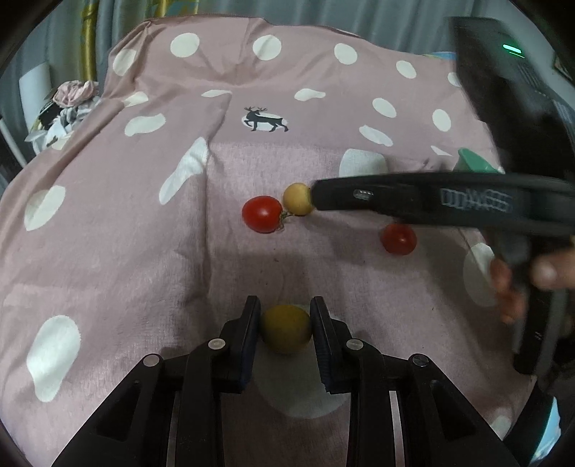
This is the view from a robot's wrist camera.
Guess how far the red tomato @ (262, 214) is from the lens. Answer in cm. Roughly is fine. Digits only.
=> 15
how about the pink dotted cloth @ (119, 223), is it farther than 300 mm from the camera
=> Nope.
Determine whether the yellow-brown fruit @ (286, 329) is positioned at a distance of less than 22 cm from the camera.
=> Yep.
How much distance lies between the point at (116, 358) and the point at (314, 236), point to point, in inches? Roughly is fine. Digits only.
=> 6
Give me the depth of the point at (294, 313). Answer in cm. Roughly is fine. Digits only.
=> 11
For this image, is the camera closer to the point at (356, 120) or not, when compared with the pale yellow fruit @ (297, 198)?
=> Nope.
